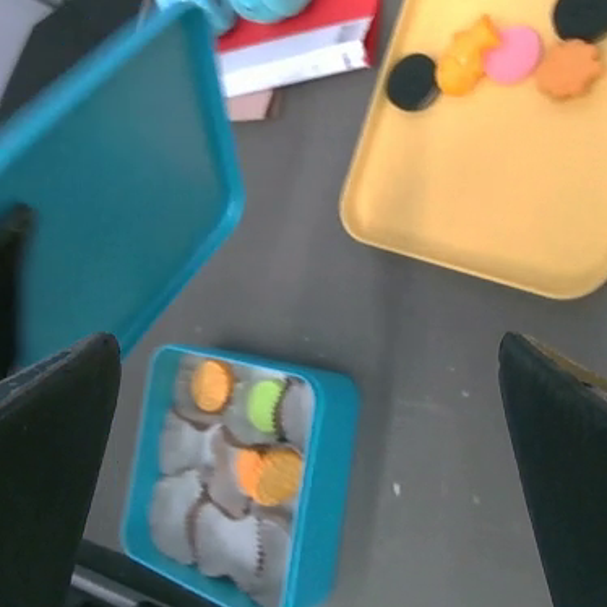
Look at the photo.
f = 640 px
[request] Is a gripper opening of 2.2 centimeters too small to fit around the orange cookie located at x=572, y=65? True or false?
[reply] true
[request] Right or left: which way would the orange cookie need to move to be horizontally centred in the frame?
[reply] left
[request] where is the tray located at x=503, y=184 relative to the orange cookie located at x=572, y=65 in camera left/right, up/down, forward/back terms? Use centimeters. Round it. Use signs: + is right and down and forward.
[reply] -4, +8, +3
